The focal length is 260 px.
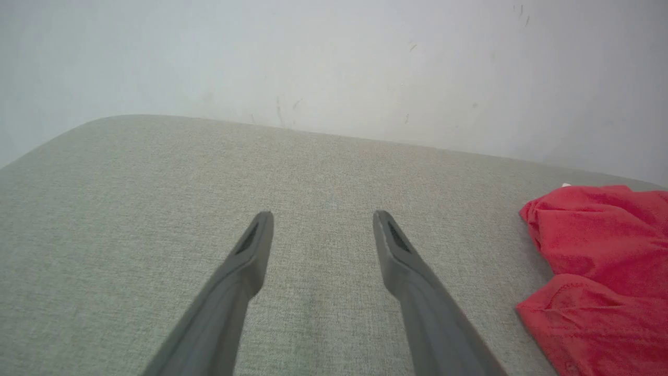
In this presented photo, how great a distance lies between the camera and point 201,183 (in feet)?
0.826

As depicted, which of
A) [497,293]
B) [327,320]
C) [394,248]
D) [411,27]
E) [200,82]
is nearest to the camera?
[394,248]

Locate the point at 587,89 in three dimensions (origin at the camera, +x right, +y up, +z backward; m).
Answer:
(0.504, 0.182, -0.478)

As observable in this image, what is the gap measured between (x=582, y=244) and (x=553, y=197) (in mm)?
58

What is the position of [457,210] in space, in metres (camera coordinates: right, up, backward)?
(0.126, -0.028, -0.256)

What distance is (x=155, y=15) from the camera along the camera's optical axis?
0.437 m

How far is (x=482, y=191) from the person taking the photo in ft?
0.956

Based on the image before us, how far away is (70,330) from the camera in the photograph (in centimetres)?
13.9

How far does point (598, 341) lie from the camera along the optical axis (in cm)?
12.9

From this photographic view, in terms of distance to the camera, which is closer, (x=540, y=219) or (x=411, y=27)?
(x=540, y=219)

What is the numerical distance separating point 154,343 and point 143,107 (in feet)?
1.845

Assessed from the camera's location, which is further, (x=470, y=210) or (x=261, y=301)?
(x=470, y=210)

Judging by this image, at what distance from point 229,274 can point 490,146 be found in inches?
24.84

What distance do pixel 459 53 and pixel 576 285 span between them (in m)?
0.431

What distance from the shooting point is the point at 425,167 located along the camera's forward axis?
0.329 metres

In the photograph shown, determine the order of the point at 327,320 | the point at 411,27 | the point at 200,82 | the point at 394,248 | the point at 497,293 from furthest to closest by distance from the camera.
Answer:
the point at 200,82, the point at 411,27, the point at 497,293, the point at 327,320, the point at 394,248

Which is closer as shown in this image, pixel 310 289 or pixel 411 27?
pixel 310 289

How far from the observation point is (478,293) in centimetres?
18.2

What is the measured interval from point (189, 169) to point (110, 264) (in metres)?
0.120

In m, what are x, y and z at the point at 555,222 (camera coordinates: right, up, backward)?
(0.172, -0.031, -0.191)

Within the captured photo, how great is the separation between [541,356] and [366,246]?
13.0 centimetres

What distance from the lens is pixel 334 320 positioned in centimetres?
15.8

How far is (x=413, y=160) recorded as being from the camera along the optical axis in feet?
1.133
